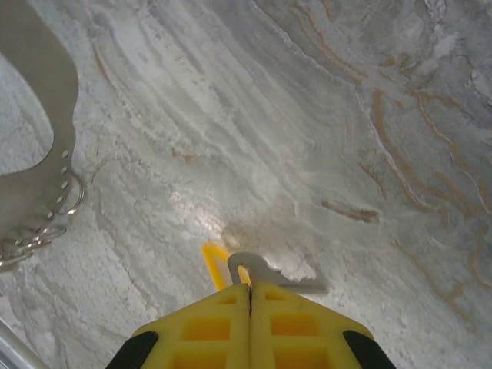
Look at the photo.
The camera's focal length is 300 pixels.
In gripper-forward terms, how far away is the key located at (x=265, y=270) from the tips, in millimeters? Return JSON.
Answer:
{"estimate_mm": 42}
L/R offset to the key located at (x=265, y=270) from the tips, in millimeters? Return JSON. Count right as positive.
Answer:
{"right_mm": 8}
